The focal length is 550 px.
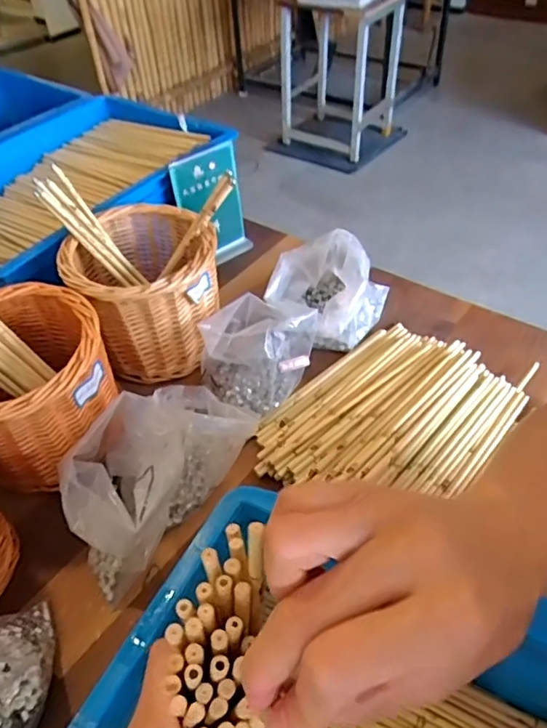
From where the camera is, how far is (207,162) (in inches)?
29.77

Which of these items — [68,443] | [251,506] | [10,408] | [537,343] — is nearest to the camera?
[251,506]

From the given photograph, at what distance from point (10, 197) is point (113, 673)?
2.407 ft

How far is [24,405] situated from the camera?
1.555 ft

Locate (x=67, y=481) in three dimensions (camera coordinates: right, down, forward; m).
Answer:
(-0.183, 0.104, 0.488)

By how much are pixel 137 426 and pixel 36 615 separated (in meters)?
0.185

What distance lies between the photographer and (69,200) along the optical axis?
0.612 m

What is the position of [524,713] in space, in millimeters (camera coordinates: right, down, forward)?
(171, 239, 375)

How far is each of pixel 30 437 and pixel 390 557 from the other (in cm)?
41.3

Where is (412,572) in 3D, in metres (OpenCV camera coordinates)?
(0.045, 0.068, 0.179)

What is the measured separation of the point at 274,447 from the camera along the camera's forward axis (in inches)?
22.65

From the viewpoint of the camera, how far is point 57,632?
484 mm

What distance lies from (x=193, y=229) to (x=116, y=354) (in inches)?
6.75

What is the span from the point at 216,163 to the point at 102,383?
37.2 centimetres

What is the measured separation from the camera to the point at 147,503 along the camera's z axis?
0.463 m

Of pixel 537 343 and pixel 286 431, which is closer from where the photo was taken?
pixel 286 431

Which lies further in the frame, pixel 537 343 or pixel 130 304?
pixel 537 343

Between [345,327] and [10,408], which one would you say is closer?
[10,408]

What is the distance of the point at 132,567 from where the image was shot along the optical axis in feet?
1.592

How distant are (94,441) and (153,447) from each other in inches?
2.21

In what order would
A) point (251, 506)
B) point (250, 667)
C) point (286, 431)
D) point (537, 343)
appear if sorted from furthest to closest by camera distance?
1. point (537, 343)
2. point (286, 431)
3. point (251, 506)
4. point (250, 667)

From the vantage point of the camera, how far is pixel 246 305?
659 mm

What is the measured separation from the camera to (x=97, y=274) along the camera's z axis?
677mm
